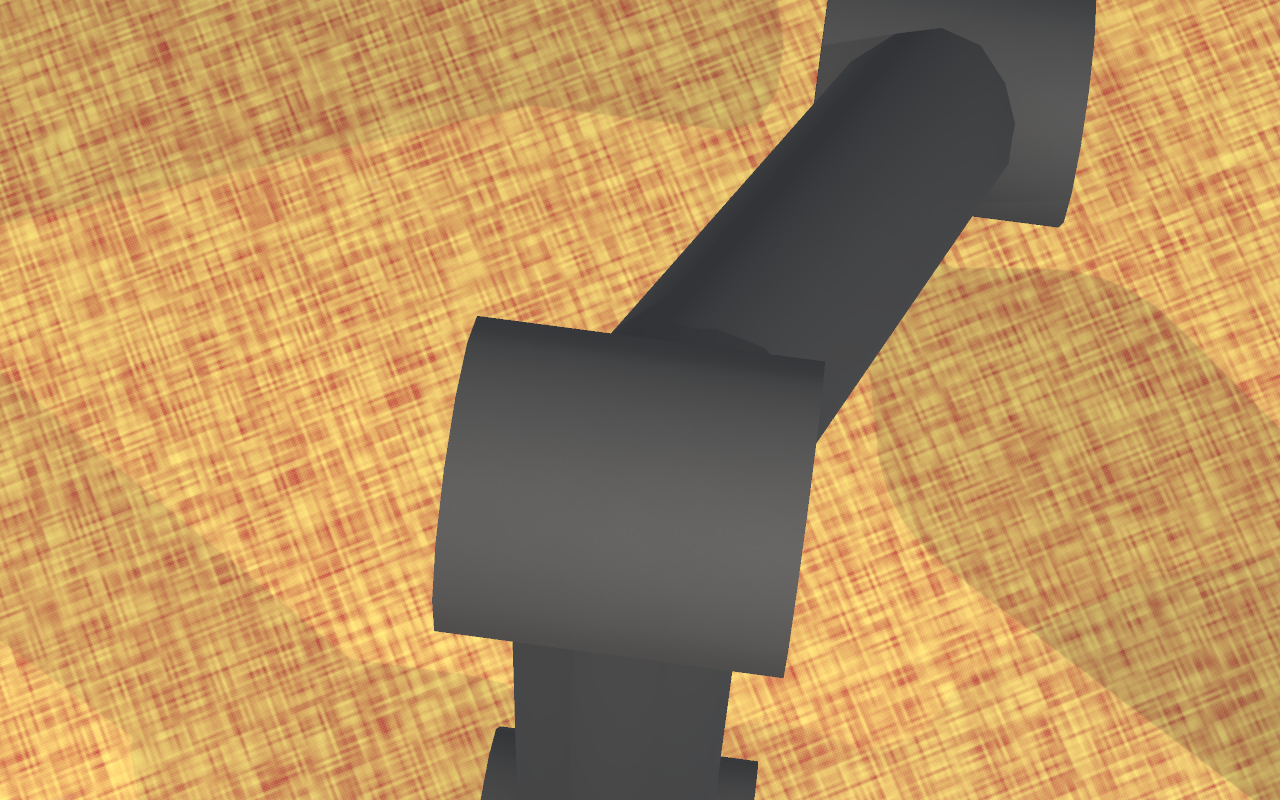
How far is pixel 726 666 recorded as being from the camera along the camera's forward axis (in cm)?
67.5

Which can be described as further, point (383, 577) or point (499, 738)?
point (383, 577)

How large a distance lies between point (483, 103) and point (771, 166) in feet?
0.998

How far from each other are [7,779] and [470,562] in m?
0.415

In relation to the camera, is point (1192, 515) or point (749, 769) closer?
point (749, 769)

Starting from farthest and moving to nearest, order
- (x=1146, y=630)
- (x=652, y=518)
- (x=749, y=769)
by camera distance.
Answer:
(x=1146, y=630) → (x=749, y=769) → (x=652, y=518)

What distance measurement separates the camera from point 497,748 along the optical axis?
89.4 centimetres

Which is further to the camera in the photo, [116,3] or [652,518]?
[116,3]

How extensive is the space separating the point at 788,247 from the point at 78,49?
0.423 metres

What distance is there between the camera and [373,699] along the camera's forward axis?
1.035 meters

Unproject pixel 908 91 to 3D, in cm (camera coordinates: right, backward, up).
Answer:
(7.0, -84.6, 8.1)

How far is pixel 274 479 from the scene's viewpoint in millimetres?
1055

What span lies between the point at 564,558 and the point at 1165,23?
1.675 feet

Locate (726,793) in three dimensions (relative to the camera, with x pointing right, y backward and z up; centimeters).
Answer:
(2.4, -88.6, -10.8)

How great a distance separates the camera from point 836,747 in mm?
1031

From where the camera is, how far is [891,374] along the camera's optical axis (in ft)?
3.494

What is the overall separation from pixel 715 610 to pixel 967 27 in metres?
0.283

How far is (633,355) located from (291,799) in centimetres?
39.6

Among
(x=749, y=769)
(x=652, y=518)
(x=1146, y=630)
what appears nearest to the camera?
(x=652, y=518)

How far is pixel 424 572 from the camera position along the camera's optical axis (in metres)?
1.047

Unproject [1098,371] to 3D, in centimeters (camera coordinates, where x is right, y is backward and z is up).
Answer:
(15.1, -106.5, 0.9)

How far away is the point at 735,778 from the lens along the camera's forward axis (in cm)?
89.3

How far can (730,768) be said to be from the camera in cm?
89.8
